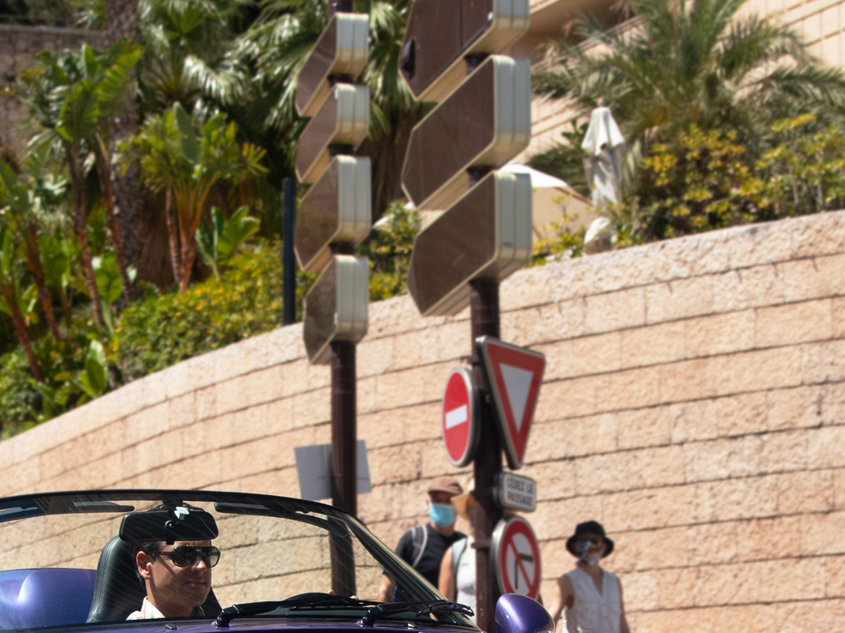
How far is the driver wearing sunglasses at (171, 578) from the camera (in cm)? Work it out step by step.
Edge pixels: (171, 504), (172, 618)
Physical size ≈ 27.9 cm
Size in the image = √((172 − 171)² + (618 − 504)²) = 114 px
Focal length ≈ 2020 px
Depth = focal length × physical size / size in the image = 2020 × 27.9 / 114 = 494.4 cm
